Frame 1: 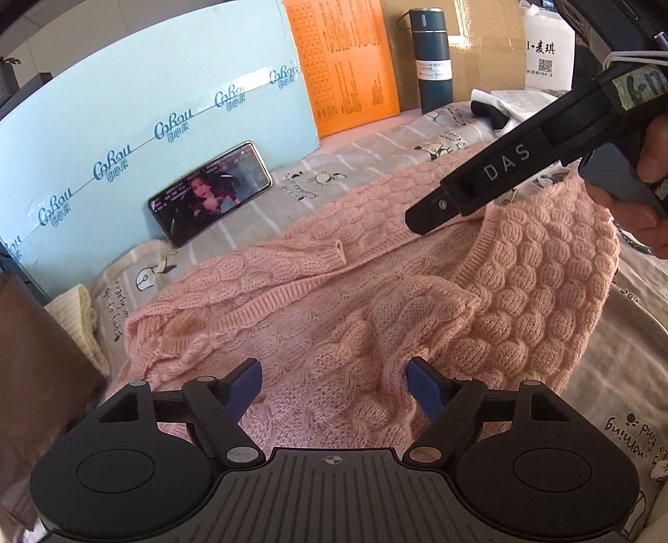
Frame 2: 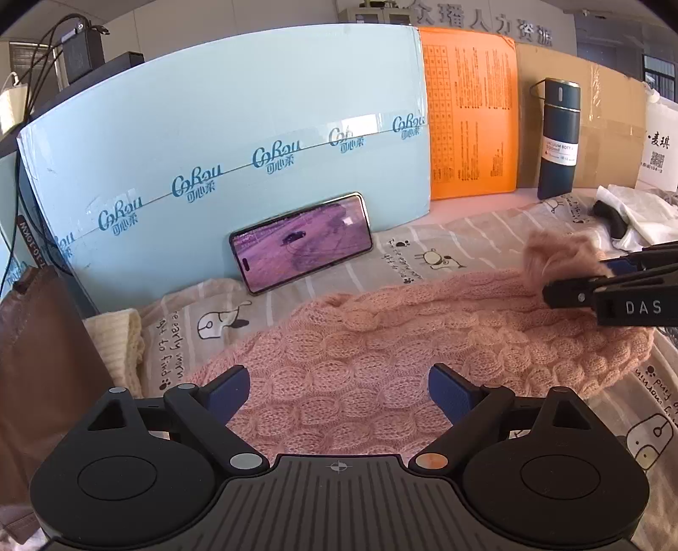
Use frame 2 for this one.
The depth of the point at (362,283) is 32.3 centimeters.
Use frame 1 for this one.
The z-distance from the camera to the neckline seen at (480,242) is 22.8 centimeters.
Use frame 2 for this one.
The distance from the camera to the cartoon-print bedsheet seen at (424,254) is 35.7 centimeters.
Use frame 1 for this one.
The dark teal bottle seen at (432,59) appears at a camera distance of 41.8 centimeters.
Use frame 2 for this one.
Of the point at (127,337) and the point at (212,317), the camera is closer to the point at (127,337).
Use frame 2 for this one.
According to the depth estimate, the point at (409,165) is 38.3 centimeters from the camera.
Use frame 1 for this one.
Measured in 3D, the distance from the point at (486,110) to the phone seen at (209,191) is 42.1 centimeters.
